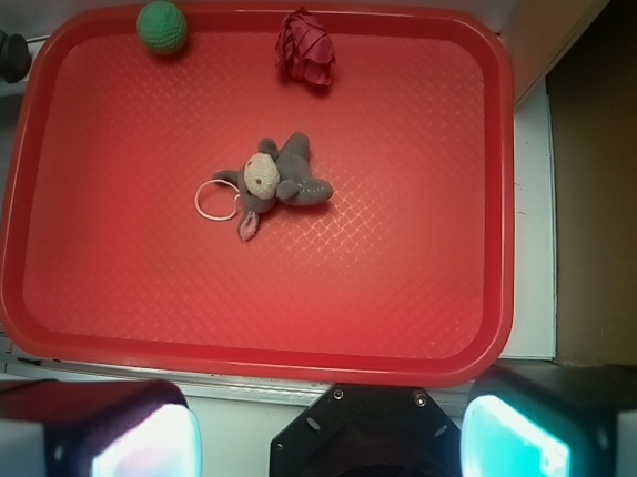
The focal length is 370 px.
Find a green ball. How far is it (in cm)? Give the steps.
Pixel: (162, 26)
Endpoints: (137, 27), (186, 27)
Apparent span = 186 - 137 = 49 px
True span ≈ 4.1 cm
Distance from the camera = focal length × true span / apparent span = 370 × 4.1 / 49 = 31.0 cm
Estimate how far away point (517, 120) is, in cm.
31.5
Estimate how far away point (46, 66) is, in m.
0.31
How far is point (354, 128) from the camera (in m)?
0.31
